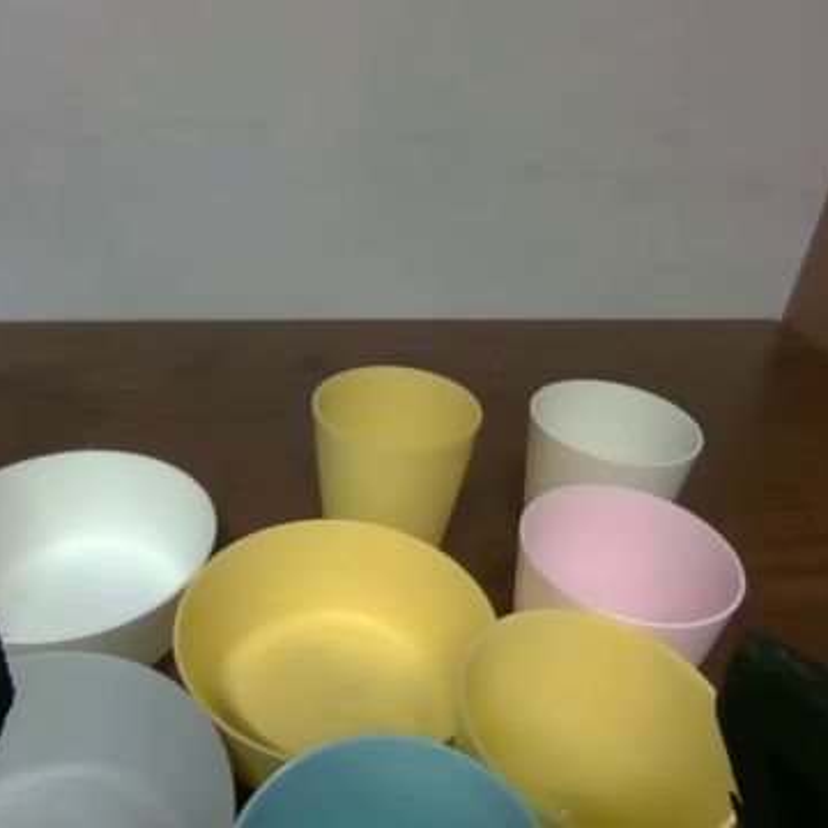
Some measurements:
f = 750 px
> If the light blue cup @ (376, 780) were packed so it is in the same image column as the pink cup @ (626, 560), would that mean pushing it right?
Yes
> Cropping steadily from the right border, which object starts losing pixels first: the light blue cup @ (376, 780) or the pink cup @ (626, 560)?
The pink cup
